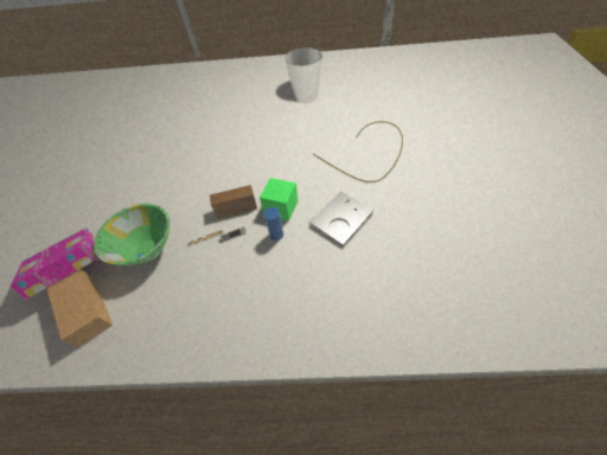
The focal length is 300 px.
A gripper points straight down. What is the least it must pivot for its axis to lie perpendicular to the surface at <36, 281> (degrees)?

roughly 64°

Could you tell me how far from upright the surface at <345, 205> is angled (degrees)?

roughly 89°

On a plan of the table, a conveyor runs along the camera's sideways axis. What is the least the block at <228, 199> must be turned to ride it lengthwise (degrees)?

roughly 15°

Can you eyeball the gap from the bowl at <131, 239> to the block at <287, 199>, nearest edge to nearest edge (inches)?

roughly 5.8 inches

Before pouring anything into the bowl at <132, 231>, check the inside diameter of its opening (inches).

roughly 4.2 inches

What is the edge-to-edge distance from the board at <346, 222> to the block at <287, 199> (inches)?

roughly 1.5 inches

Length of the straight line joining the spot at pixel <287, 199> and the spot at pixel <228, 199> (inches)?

roughly 4.2 inches

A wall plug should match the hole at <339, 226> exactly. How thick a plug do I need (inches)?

roughly 1.4 inches

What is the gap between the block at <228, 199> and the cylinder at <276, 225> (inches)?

roughly 2.3 inches

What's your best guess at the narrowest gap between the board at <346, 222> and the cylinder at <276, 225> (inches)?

roughly 1.8 inches

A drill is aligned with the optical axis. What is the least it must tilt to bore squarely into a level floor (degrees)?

roughly 36°

